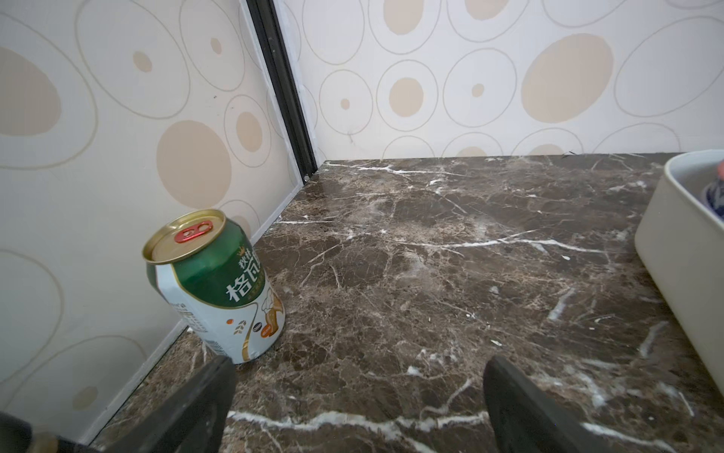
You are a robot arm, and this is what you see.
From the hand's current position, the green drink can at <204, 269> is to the left.
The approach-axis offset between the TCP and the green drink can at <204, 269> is 7 centimetres.
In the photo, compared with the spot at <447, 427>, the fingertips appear higher.
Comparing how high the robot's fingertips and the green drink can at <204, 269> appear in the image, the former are lower.
